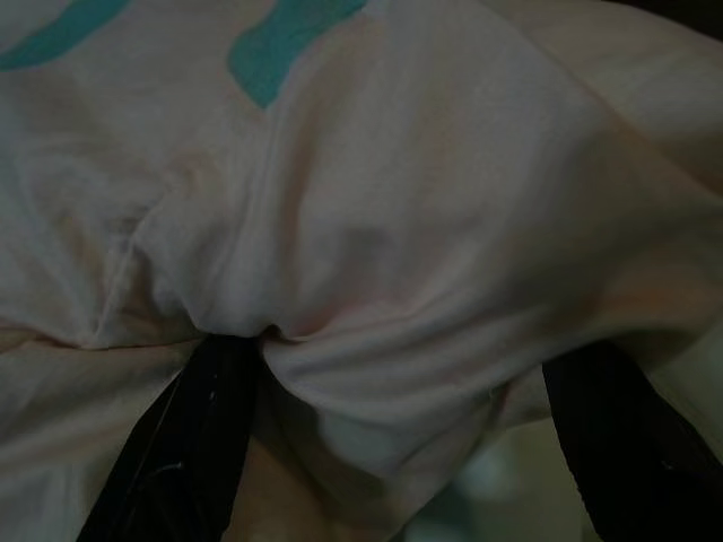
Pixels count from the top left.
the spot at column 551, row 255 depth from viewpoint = 6.5cm
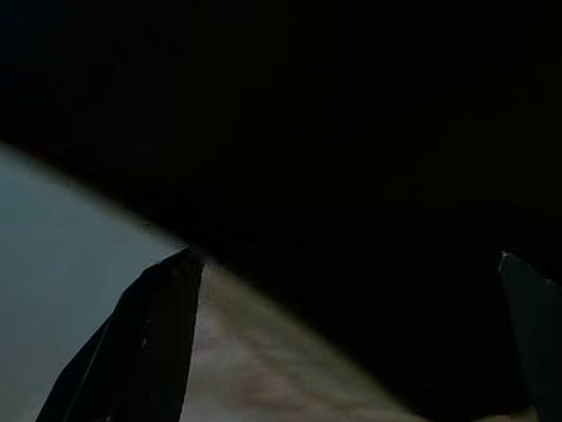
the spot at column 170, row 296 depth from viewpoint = 9.5cm
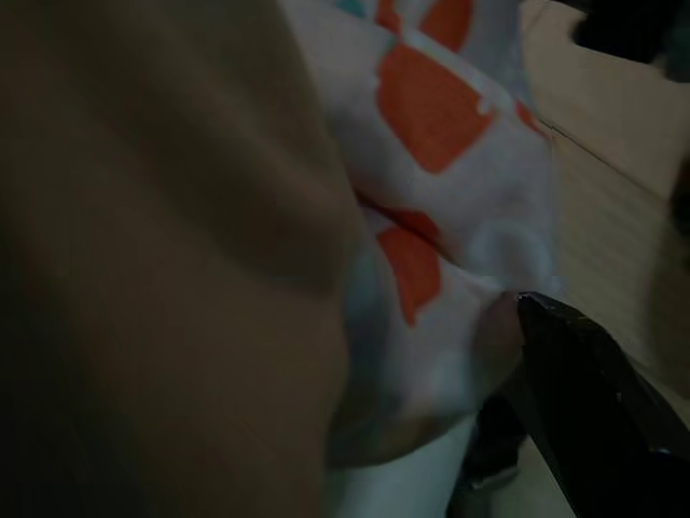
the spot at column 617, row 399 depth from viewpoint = 6.9cm
